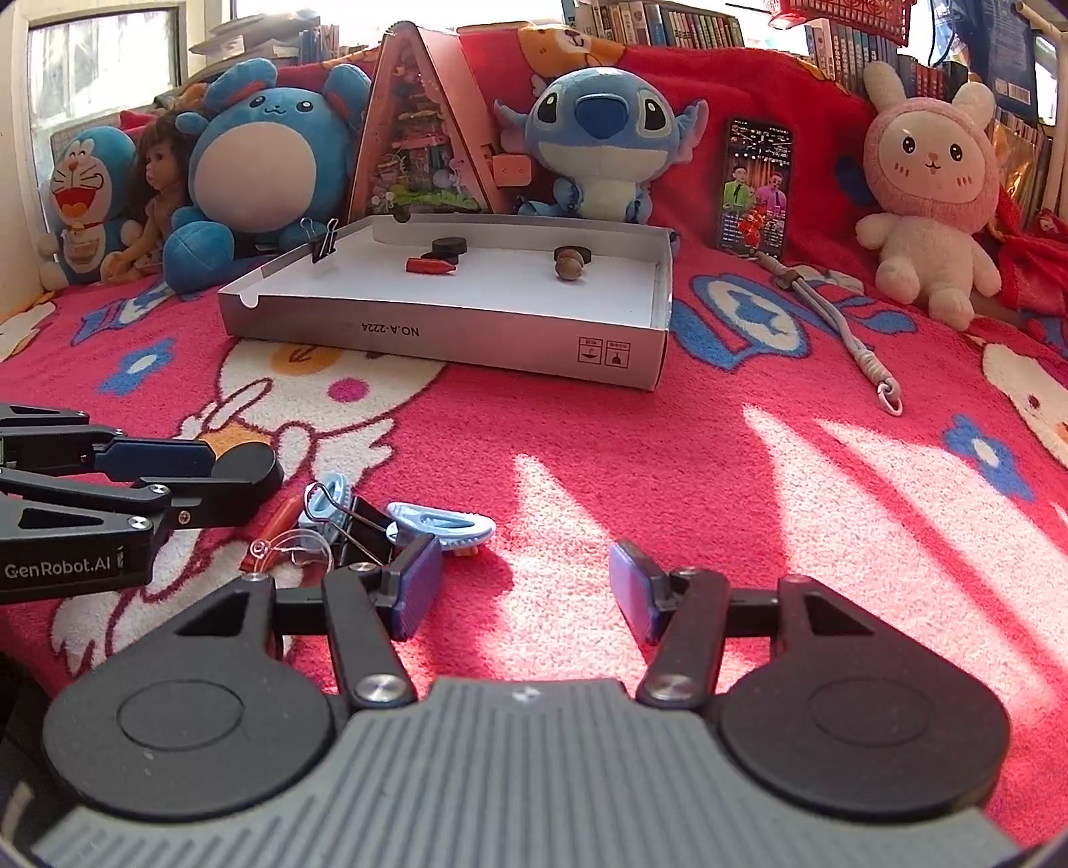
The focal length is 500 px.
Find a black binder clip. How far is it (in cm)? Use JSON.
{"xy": [320, 242], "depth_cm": 39.3}
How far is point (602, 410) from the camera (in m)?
0.243
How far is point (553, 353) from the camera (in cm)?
25.6
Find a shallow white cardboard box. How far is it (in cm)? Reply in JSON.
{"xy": [509, 282], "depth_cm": 37.9}
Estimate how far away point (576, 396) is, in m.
0.253
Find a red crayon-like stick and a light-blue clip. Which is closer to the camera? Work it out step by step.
Red crayon-like stick: pixel (420, 266), depth ≈ 39.0 cm
Light-blue clip: pixel (458, 531), depth ≈ 16.3 cm
Depths: 16.3 < 39.0
Closer to the camera: light-blue clip
